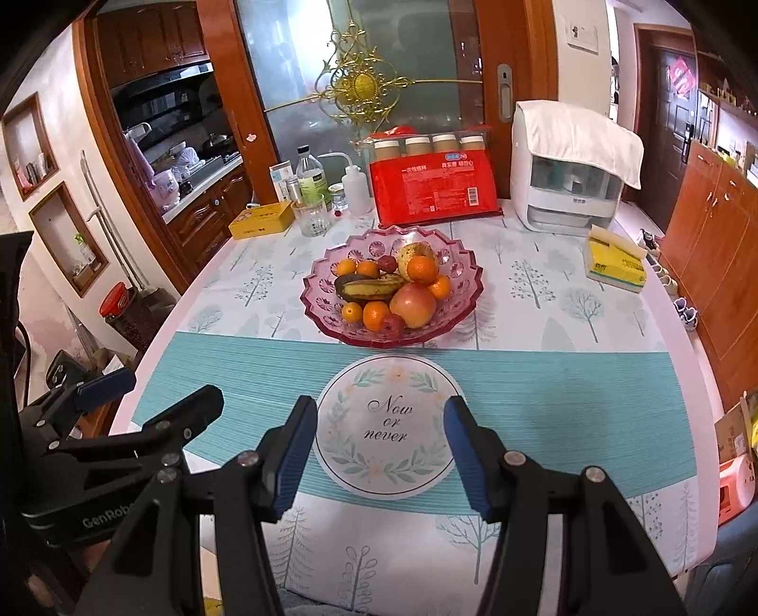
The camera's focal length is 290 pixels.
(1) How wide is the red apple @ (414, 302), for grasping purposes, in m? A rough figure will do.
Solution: 0.06
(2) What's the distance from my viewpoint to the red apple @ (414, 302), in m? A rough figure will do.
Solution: 0.40
